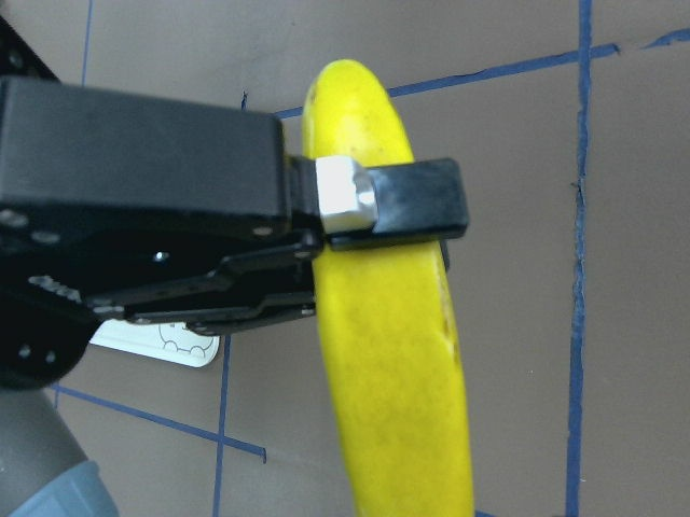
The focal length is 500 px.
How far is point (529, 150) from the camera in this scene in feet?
1.416

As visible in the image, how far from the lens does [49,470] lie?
0.757 ft

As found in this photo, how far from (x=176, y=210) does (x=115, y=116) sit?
2.4cm

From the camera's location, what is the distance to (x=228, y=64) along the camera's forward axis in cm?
66.1

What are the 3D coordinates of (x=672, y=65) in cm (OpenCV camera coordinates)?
(24.8, -14.6, 37.7)

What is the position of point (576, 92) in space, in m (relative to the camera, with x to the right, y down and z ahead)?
(0.191, -0.137, 0.414)

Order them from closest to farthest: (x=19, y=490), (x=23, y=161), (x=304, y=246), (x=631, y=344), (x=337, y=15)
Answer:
1. (x=23, y=161)
2. (x=304, y=246)
3. (x=19, y=490)
4. (x=631, y=344)
5. (x=337, y=15)

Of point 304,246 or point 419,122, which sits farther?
point 419,122

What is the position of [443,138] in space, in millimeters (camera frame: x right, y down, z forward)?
(93, -114, 478)

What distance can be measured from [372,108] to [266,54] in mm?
533

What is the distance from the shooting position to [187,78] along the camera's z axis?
2.322ft

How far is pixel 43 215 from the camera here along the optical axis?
102 millimetres

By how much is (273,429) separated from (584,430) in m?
0.329

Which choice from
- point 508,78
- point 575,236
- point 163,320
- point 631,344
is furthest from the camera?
point 508,78

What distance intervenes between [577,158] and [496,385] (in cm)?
20.2

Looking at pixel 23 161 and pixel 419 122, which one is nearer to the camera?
pixel 23 161

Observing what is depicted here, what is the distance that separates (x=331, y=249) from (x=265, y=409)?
0.489m

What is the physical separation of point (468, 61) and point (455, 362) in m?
0.407

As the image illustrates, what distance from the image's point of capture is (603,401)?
0.386m

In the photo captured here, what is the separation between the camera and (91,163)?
0.339ft

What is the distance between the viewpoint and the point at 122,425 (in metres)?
0.726

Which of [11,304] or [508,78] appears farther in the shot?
[508,78]

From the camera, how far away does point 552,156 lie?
42.1 centimetres
